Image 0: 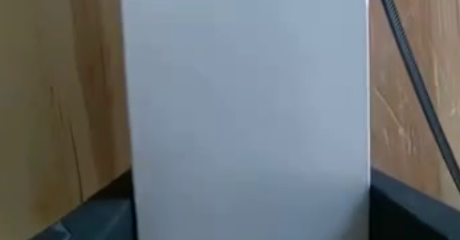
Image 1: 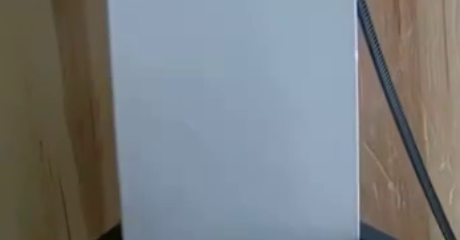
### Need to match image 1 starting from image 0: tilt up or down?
up

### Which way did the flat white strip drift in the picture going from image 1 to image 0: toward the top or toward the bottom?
toward the top

